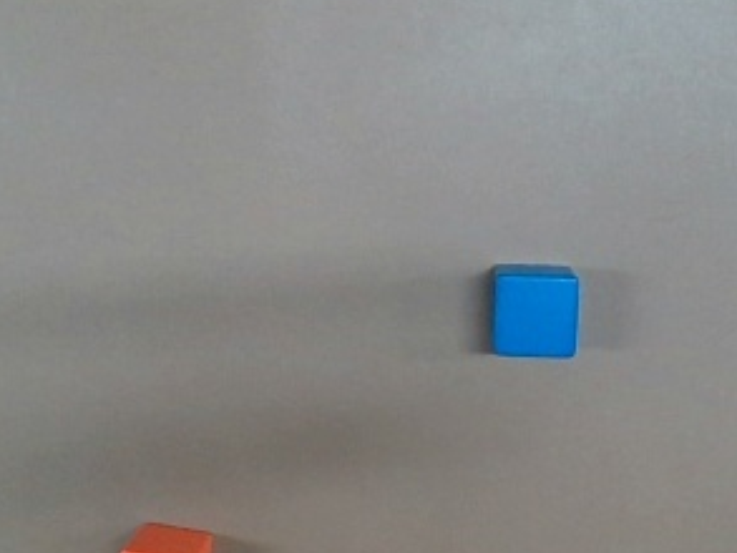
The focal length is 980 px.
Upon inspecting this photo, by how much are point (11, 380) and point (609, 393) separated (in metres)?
0.400

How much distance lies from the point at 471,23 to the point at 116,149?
238mm

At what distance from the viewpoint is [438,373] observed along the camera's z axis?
0.635m

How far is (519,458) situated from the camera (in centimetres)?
63.7

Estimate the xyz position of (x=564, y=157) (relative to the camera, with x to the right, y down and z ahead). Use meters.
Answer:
(0.123, -0.074, 0.606)

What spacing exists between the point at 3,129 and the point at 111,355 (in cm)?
16.0

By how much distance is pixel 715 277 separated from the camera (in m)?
0.606

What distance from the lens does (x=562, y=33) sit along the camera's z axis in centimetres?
59.6

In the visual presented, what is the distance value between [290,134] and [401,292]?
12.2cm

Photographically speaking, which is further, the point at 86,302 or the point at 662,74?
the point at 86,302

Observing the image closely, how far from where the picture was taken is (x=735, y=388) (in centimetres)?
61.5

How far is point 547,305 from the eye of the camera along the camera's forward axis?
0.574m

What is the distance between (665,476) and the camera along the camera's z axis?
0.628 meters

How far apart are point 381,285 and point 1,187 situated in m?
0.255

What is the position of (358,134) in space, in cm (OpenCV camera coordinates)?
(-0.5, -8.9, 61.8)

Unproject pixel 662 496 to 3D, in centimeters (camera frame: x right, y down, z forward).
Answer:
(19.6, 14.6, 63.0)

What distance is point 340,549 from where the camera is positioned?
2.165ft

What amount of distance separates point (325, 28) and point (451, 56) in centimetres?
7.9

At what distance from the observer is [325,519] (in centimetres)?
65.8

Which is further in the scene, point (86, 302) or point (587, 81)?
point (86, 302)

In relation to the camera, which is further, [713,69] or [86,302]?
[86,302]
